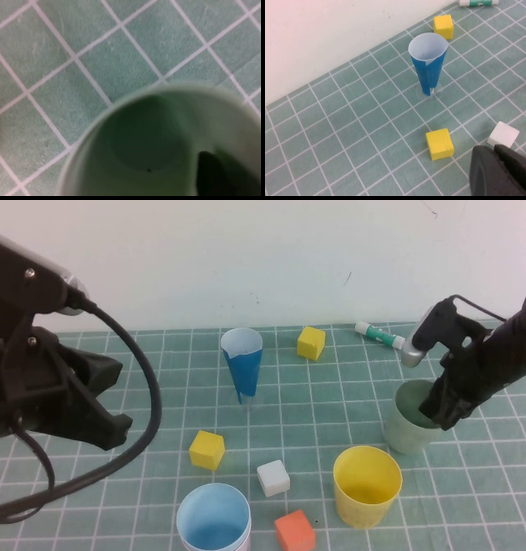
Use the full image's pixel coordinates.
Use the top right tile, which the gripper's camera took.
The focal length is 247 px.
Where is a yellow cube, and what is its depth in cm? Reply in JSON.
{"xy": [439, 144], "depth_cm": 39.5}
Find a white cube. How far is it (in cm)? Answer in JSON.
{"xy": [503, 135], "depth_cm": 39.6}
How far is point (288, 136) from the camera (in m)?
0.489
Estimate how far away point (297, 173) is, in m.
0.445
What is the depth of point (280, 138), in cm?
48.9
